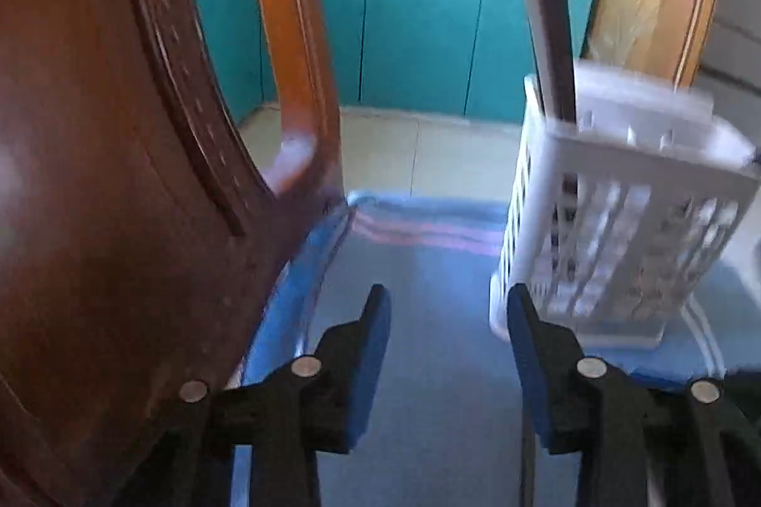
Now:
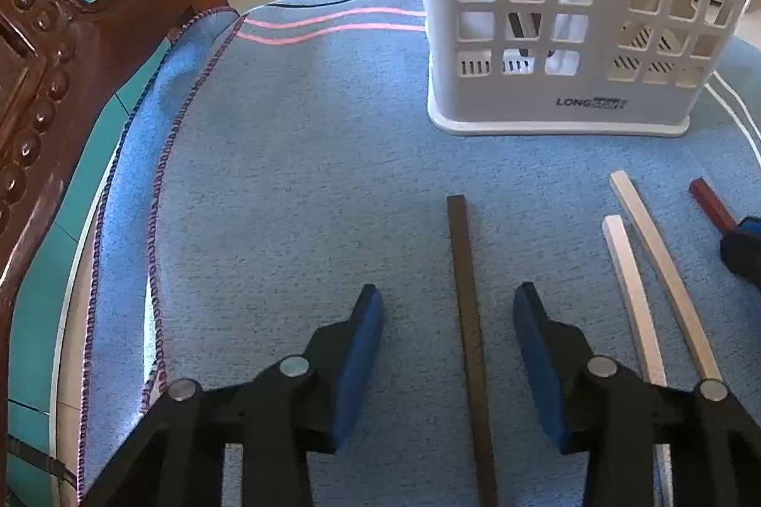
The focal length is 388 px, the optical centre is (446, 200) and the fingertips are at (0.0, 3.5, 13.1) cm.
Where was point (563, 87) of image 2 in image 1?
[582, 319]
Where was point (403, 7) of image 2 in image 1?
[474, 231]
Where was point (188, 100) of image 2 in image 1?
[321, 277]
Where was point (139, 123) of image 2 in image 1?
[282, 286]
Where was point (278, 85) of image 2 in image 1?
[380, 275]
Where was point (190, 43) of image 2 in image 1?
[319, 227]
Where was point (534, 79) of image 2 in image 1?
[565, 316]
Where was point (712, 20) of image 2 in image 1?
[687, 280]
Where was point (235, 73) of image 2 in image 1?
[350, 259]
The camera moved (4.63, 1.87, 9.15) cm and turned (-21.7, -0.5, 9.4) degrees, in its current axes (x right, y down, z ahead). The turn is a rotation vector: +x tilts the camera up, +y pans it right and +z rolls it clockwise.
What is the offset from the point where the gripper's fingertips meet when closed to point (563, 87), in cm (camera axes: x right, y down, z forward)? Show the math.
Match in image 1: (582, 319)
Lens distortion: too large to triangulate
Estimated depth ≈ 15.2 cm
Right of the camera ≈ 4.9 cm
Down from the camera ≈ -4.7 cm
Offset = (right, down, depth) − fingertips = (4.9, -4.7, 15.2) − (0.0, 3.5, 13.1) = (4.9, -8.2, 2.1) cm
Is that point where the fingertips would close? no
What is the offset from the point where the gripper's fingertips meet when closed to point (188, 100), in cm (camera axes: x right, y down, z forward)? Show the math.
Match in image 1: (321, 277)
Lens distortion: too large to triangulate
Estimated depth ≈ 15.2 cm
Right of the camera ≈ -12.4 cm
Down from the camera ≈ -4.8 cm
Offset = (right, down, depth) − fingertips = (-12.4, -4.8, 15.2) − (0.0, 3.5, 13.1) = (-12.4, -8.3, 2.1) cm
Is that point where the fingertips would close? no
